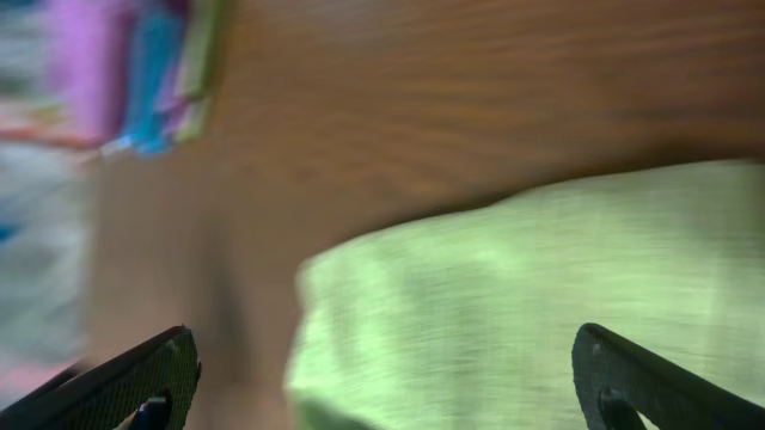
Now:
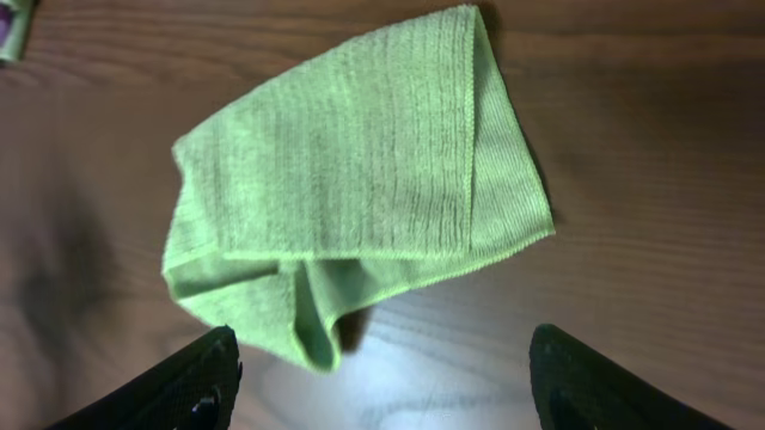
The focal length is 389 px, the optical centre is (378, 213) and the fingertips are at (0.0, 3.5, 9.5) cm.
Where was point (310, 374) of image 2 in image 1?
out of view
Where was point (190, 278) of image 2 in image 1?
[312, 401]
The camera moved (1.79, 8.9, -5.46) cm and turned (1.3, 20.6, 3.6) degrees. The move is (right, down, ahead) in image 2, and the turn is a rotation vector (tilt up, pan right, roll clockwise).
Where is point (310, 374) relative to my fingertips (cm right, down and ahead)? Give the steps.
Match in image 1: out of view, so can't triangulate
Depth by eye: about 26.8 cm
Right of the camera: about -4.8 cm
Down from the camera: about 11.2 cm
Offset = (right, down, depth) - fingertips = (-4.8, 11.2, 26.8) - (0.0, 3.5, 9.5) = (-4.8, 7.7, 17.3) cm
Between the fingers? no
